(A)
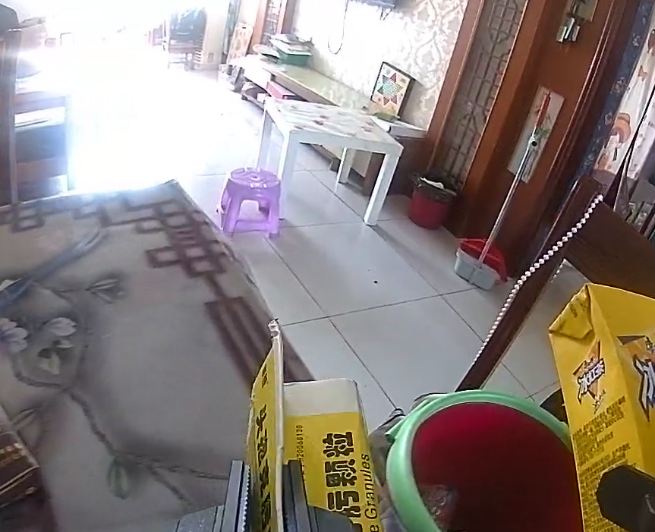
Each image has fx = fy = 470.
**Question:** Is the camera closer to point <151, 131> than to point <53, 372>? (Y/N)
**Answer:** N

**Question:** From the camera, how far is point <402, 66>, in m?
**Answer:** 2.75 m

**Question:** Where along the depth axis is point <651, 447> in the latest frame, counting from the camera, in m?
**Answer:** 0.12 m

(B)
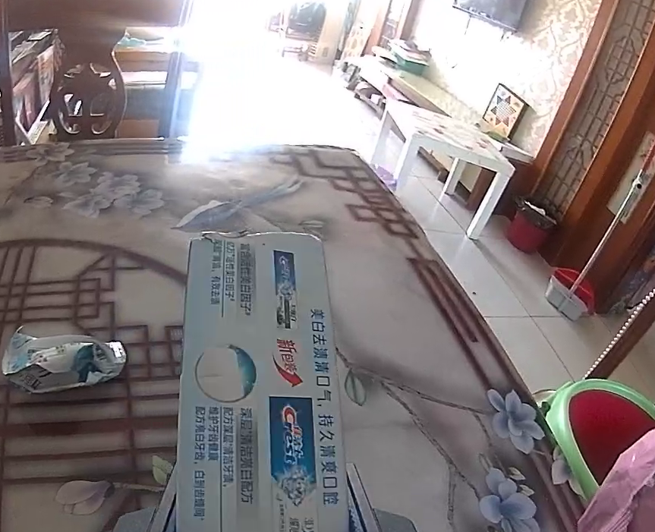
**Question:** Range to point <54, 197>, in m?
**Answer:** 0.45 m

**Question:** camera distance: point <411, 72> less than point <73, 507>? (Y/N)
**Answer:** N

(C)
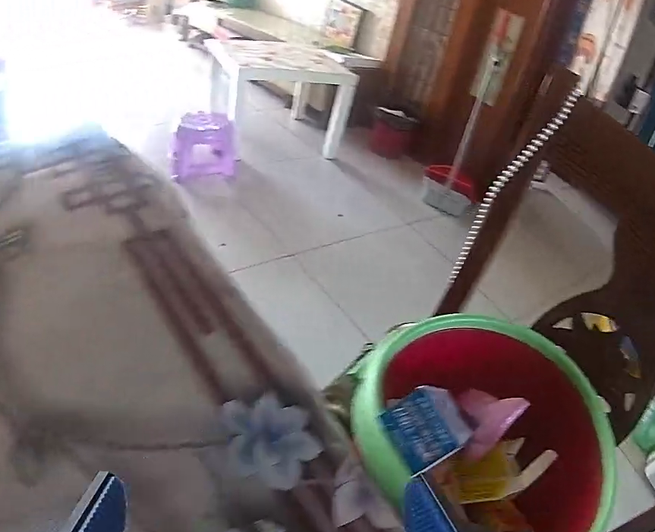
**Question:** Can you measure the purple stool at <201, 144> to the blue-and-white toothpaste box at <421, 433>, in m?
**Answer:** 1.75 m

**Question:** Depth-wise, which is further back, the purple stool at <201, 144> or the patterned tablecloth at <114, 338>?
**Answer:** the purple stool

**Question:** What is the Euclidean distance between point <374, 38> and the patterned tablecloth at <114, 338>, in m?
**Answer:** 2.63 m

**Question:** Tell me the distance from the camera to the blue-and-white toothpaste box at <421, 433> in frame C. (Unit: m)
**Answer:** 0.28 m

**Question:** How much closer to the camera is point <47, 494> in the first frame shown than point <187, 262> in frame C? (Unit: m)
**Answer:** 0.11 m

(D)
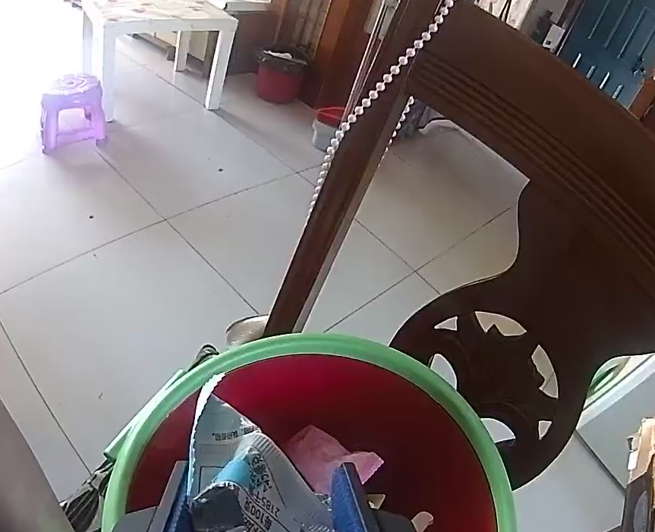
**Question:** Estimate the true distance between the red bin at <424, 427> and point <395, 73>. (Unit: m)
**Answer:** 0.24 m

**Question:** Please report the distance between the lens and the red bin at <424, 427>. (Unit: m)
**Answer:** 0.30 m

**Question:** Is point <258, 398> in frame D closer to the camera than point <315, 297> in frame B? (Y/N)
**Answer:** N

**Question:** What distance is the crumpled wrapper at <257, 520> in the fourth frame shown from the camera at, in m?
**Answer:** 0.10 m

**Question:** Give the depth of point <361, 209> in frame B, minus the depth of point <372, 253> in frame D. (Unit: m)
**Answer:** -1.00 m

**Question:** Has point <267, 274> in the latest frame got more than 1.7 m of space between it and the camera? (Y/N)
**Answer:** N

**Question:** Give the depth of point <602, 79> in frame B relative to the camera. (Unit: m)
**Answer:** 2.03 m

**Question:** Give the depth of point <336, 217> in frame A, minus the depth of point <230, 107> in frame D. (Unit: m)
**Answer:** 0.30 m

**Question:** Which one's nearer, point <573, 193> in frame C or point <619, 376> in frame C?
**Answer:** point <619, 376> in frame C

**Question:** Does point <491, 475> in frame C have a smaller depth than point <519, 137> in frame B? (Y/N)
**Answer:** Y

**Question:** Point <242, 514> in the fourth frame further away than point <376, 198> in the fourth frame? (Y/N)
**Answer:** N

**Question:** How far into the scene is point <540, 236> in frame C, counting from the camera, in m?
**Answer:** 2.20 m

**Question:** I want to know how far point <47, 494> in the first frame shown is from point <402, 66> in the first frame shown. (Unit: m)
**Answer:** 2.96 m

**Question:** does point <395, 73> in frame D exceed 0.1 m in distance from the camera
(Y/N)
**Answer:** Y

